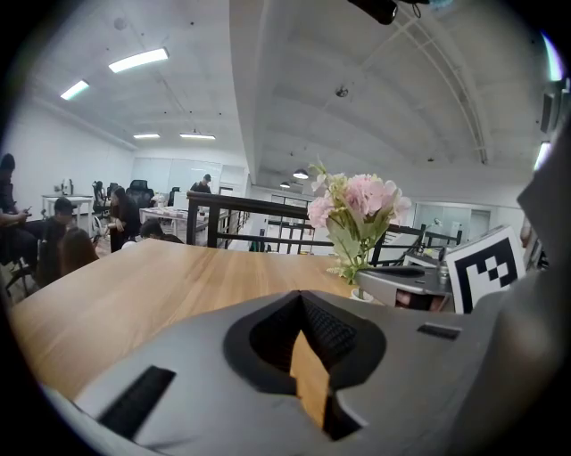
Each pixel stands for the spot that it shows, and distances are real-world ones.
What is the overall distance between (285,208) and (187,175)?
5.296 meters

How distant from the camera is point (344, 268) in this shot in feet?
1.584

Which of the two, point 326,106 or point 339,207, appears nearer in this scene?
point 339,207

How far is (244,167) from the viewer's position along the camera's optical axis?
4.652 metres

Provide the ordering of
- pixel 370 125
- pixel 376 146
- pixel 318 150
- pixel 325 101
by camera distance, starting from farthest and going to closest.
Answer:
pixel 318 150, pixel 376 146, pixel 370 125, pixel 325 101

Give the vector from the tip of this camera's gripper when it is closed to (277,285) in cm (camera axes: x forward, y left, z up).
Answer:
(29.8, 5.5, -14.2)

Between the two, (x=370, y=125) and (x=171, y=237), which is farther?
(x=370, y=125)

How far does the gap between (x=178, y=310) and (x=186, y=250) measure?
1.219ft

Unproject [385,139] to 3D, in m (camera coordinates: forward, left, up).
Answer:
(3.102, -2.750, 2.529)

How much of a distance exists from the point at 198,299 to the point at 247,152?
10.739 feet

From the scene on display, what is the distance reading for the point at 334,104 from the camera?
2386mm

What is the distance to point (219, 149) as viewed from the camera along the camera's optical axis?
415.1 centimetres

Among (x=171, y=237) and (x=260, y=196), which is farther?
(x=260, y=196)

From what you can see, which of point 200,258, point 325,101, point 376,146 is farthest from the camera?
point 376,146

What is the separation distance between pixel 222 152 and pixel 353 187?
548.1 centimetres

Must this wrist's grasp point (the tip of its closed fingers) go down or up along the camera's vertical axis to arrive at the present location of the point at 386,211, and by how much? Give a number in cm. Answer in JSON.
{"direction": "up", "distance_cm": 7.1}

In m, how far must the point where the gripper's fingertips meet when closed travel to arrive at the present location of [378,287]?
0.099

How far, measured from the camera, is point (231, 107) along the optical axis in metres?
2.806

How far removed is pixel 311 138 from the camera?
12.994 ft

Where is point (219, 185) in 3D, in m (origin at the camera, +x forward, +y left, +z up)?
(4.514, 2.716, 1.450)

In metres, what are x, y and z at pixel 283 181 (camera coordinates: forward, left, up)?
(5.682, 0.402, 1.900)

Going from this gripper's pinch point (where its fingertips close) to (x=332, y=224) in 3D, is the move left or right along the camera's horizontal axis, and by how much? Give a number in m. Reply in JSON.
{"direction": "right", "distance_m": 0.049}

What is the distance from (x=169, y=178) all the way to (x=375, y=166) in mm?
8233

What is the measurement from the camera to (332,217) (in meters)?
0.182

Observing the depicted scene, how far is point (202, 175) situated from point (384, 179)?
24.821ft

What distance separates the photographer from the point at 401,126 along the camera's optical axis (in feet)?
7.815

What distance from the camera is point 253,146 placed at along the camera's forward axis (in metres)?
2.522
